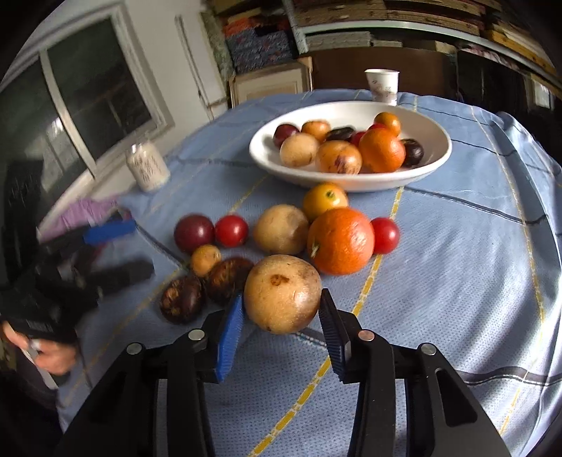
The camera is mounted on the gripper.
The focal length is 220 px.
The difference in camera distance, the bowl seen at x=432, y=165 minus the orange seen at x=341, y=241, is 2.5 cm.
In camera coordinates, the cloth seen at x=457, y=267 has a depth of 12.5 cm.
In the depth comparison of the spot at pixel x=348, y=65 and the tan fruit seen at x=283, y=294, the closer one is the tan fruit seen at x=283, y=294.
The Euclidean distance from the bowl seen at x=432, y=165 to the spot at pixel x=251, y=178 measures 21.1 cm.
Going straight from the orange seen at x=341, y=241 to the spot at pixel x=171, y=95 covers 153.5 cm.
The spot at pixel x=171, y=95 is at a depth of 105.2 cm.
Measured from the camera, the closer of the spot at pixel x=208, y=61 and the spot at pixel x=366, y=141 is the spot at pixel x=366, y=141.
